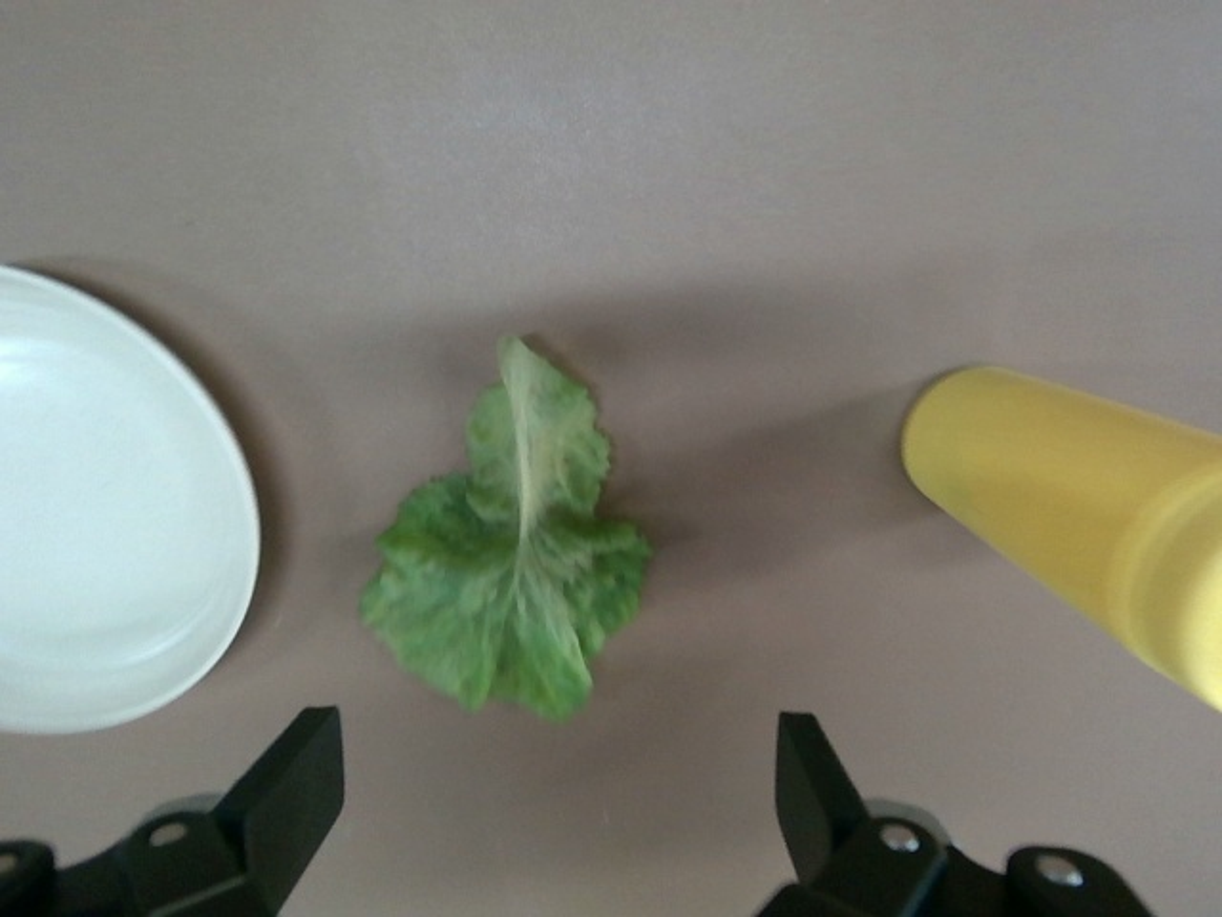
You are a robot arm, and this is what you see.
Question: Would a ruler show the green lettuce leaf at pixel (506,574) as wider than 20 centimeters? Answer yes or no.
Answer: No.

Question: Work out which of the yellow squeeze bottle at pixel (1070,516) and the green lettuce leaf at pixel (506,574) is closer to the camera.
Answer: Should be the yellow squeeze bottle.

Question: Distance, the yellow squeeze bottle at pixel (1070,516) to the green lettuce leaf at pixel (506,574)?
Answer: Roughly 21.2 centimeters.

